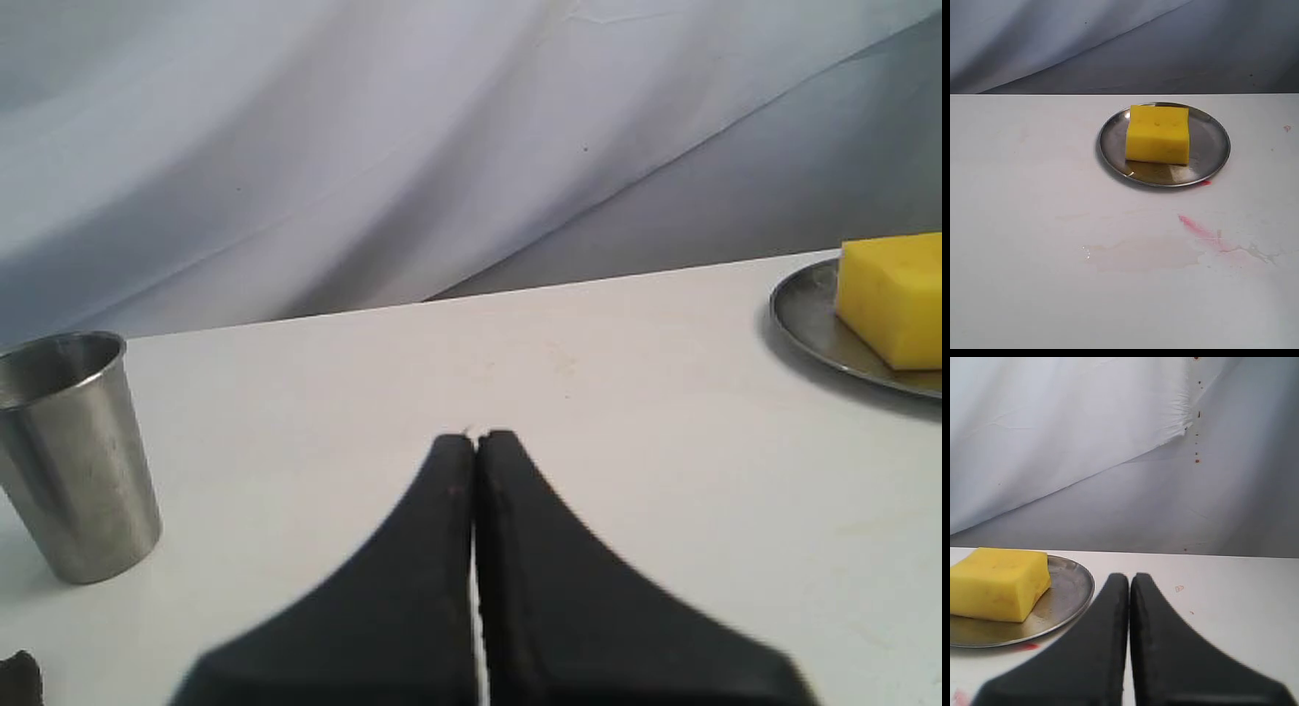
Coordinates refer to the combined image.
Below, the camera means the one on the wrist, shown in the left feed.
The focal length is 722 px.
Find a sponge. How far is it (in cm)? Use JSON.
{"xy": [898, 294], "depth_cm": 47.0}
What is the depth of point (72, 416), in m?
0.347
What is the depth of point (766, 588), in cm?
34.8
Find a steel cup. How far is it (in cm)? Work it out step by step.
Pixel: (81, 450)
Edges: (47, 337), (96, 582)
Apparent size = √((96 - 47)² + (582 - 337)²) = 250 px
Physical size ≈ 13.7 cm
Distance = focal length · physical size / apparent size = 722 · 13.7 / 250 = 39.6 cm
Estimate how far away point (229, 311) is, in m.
0.821
